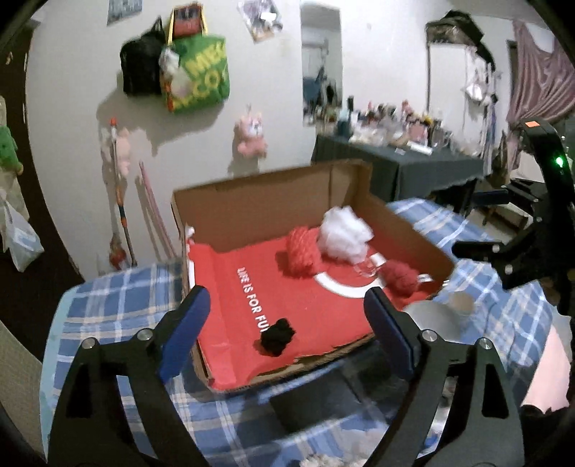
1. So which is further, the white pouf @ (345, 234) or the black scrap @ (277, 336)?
the white pouf
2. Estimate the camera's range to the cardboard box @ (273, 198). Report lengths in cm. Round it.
38 cm
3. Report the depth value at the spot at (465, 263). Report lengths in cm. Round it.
34 cm
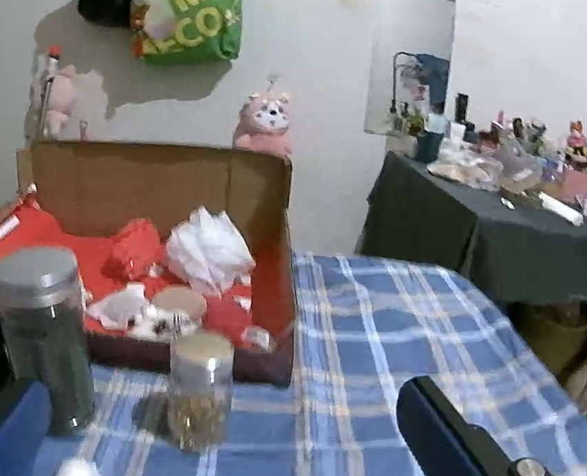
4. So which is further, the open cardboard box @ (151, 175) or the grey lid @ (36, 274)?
the open cardboard box
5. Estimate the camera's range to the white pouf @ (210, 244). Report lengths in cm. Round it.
44 cm
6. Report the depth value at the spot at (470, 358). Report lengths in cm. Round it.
40 cm
